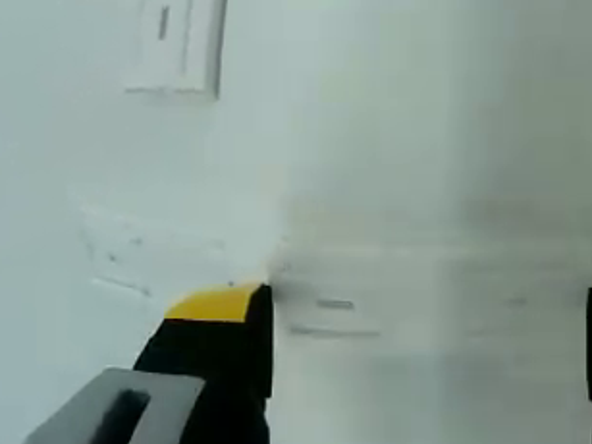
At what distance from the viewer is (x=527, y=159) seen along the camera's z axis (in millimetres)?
111

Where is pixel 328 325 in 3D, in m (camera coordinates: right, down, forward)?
(0.010, 0.037, 0.146)

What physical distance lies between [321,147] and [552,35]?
0.083 m

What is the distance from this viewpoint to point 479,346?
0.434 feet

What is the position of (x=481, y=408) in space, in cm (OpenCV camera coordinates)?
(6.5, 7.8, 13.9)

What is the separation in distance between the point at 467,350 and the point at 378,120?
8.7 centimetres

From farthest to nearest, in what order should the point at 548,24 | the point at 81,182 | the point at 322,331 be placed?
the point at 81,182, the point at 322,331, the point at 548,24

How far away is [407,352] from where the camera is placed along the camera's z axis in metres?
0.140

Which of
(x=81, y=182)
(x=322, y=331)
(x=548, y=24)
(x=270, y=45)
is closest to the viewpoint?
(x=548, y=24)

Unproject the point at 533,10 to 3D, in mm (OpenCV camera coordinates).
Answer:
(72, -65, 98)

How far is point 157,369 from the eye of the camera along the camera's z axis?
0.087m

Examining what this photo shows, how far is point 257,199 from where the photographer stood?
14.1 centimetres

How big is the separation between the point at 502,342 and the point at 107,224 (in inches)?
6.42

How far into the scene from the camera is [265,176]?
138 mm

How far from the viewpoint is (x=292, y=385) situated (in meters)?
0.159

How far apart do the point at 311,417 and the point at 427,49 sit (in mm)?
150

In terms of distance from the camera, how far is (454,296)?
0.130m

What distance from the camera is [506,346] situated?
130mm

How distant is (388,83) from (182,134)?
0.251 feet

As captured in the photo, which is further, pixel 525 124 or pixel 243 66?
pixel 243 66

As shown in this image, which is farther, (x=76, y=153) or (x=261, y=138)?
(x=76, y=153)

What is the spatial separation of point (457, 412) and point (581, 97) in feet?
0.416

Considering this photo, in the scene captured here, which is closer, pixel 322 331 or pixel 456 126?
pixel 456 126
